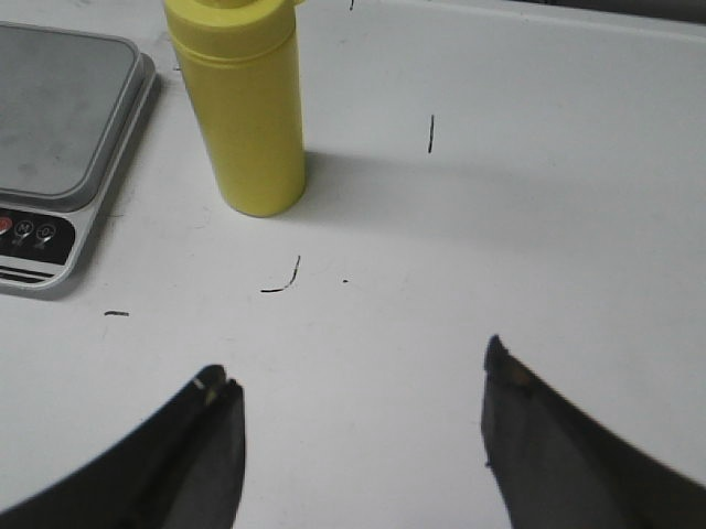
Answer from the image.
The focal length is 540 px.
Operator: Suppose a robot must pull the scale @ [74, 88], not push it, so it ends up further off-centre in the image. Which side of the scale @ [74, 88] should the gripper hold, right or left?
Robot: left
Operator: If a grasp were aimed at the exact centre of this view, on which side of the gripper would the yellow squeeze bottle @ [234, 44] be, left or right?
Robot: left
